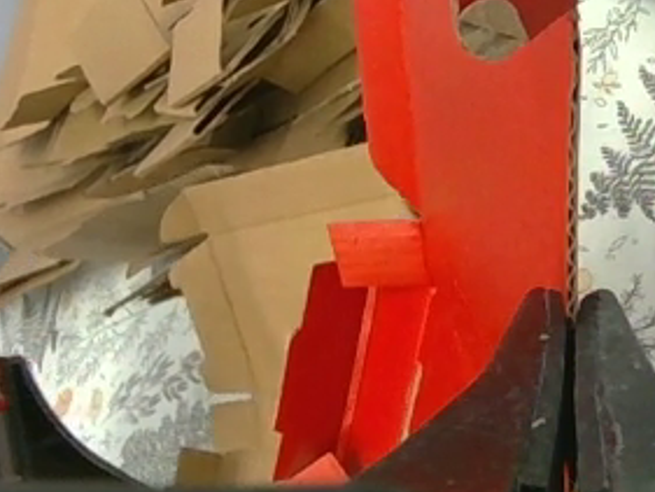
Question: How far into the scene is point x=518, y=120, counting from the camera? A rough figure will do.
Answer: Around 6 in.

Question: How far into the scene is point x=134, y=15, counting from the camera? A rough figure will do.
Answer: Around 24 in.

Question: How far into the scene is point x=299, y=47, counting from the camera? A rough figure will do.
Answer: Around 21 in.

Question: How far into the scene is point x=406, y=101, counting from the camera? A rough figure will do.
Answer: Around 10 in.

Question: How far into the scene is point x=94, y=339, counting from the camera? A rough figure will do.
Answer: Around 28 in.

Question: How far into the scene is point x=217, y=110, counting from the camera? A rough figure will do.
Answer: Around 21 in.

